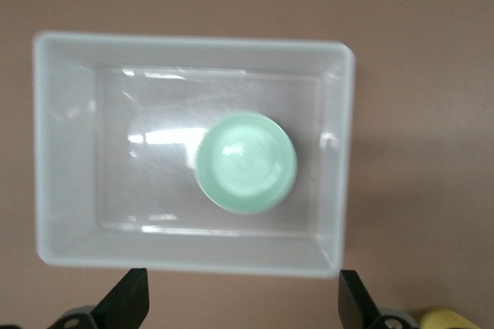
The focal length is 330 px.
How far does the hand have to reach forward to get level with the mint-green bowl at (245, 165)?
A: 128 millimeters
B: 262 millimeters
B
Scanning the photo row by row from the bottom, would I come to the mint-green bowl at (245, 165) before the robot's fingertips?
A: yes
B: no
B
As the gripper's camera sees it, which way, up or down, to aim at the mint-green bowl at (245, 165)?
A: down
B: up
B
